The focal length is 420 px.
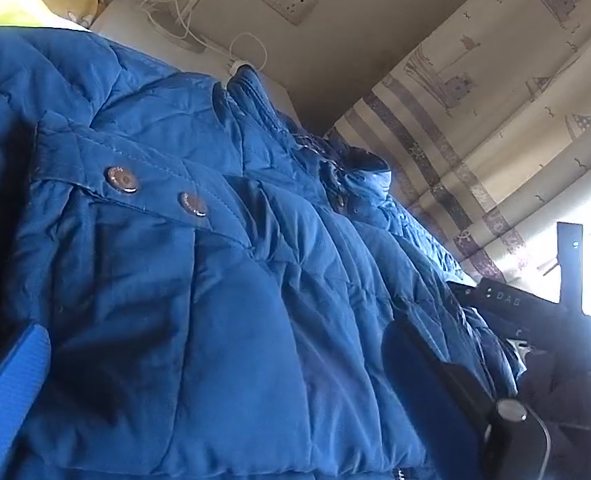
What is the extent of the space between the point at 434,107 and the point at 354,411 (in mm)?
808

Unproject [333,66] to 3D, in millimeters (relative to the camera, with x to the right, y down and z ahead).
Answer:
(114, -455, 1045)

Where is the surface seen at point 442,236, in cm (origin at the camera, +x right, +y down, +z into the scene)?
(27.9, -0.4, 76.1)

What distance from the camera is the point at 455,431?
8.3 centimetres

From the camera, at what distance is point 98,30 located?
0.583 m

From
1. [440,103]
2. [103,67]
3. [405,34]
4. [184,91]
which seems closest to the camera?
[103,67]

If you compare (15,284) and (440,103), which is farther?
(440,103)

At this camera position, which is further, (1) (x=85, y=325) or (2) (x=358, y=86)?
(2) (x=358, y=86)

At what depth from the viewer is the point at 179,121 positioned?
235 millimetres

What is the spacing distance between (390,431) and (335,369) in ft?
0.147

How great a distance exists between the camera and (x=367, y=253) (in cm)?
26.3

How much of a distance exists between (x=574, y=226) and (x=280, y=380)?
317 mm

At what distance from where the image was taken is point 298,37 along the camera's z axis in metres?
0.967

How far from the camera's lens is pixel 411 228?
41.8cm

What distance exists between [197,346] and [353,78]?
1088 mm

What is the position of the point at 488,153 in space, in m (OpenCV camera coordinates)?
(0.366, -0.151, 0.711)

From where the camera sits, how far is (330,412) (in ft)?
0.491

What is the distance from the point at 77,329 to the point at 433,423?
9.5 cm

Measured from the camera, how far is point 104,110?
19.2 cm

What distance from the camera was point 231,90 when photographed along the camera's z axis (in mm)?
316

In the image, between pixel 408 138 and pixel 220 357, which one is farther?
pixel 408 138

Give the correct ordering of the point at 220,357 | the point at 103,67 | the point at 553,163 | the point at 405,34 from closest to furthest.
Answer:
the point at 220,357 < the point at 103,67 < the point at 553,163 < the point at 405,34
